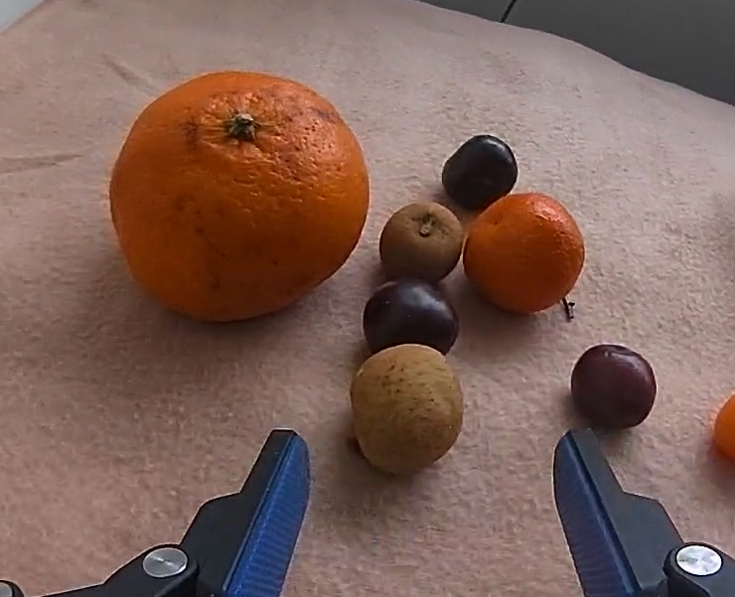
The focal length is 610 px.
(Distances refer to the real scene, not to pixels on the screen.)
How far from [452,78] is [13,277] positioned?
212mm

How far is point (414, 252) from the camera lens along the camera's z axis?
17.8 centimetres

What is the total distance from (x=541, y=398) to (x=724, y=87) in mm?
458

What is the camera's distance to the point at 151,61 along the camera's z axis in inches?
9.92

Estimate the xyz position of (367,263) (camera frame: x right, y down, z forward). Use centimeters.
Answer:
(0.0, -1.1, 19.3)

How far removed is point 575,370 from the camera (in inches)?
6.42

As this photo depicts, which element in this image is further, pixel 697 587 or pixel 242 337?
pixel 242 337

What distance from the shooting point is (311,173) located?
14.6 cm

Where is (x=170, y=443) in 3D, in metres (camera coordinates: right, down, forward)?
(-0.048, 0.035, 0.140)

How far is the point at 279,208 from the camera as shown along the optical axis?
0.465 ft

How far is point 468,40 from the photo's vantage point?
0.308 meters

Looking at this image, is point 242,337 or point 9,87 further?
point 9,87

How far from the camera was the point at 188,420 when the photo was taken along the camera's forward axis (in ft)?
0.474

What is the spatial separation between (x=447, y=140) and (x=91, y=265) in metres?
0.149

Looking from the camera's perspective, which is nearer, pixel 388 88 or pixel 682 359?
pixel 682 359

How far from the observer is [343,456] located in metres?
0.145

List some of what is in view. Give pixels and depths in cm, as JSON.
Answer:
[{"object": "small mandarin", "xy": [524, 251], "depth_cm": 17.3}]

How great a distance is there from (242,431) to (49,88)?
0.180m
